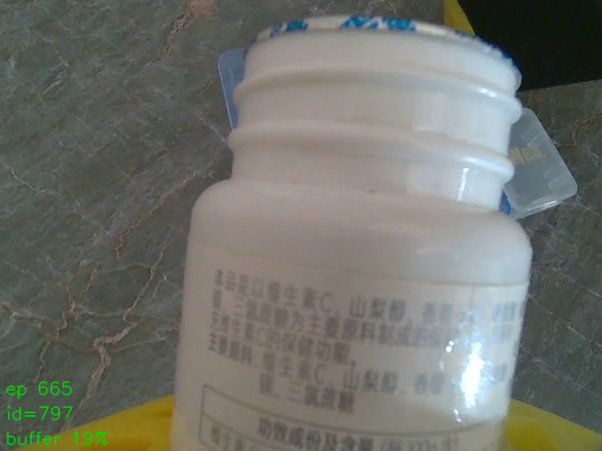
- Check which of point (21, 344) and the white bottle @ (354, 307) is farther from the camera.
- Point (21, 344).
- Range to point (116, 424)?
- Approximately 7.1 cm.
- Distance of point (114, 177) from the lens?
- 16.6 cm, roughly.
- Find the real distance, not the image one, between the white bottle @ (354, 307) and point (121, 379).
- About 11.8 cm.
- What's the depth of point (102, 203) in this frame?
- That's 16.2 cm.
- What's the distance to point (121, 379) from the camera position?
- 14.1 cm, roughly.
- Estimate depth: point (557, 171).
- Looks like 16.0 cm.
